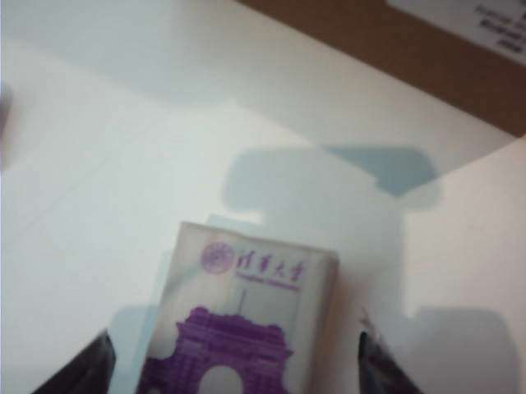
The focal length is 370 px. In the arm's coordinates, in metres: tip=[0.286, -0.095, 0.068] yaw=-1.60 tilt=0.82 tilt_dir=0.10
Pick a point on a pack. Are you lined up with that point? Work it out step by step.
Pack: pixel (246, 321)
Spot straight below the gripper: (242, 344)
Offset right in the image ≈ 0.001 m
Offset up in the image ≈ 0.007 m
Image right, in the arm's axes = (cos(yaw), sin(yaw)) = (cos(-1.60), sin(-1.60)) = (-0.029, -1.000)
Image up, in the arm's axes = (-sin(yaw), cos(yaw)) = (1.000, -0.029)
Move = offset right × image right + offset up × image up = 0.001 × (-0.029, -1.000) + 0.007 × (1.000, -0.029) = (0.007, -0.001) m
Target = tip + move = (0.286, -0.095) + (0.007, -0.001) = (0.293, -0.096) m
Distance to move = √(0.007² + (-0.001)²) = 0.007 m
Lined up (within 0.02 m)? 0.007 < 0.02, so yes
